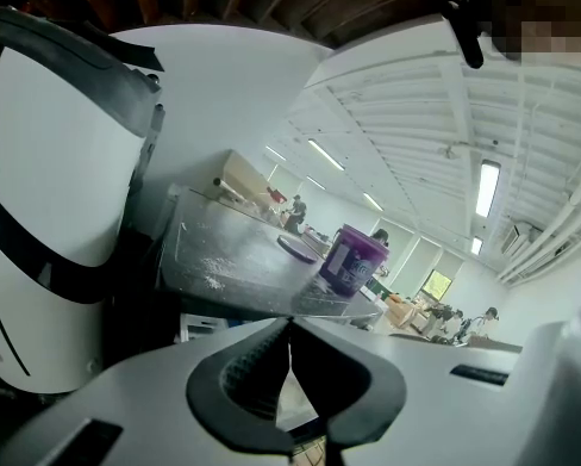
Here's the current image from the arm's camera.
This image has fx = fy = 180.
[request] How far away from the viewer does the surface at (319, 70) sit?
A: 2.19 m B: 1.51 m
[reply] B
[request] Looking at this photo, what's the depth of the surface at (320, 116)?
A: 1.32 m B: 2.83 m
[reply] B
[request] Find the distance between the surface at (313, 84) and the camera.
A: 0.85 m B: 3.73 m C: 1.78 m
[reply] C
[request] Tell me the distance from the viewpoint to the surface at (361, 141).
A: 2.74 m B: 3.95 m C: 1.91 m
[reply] A
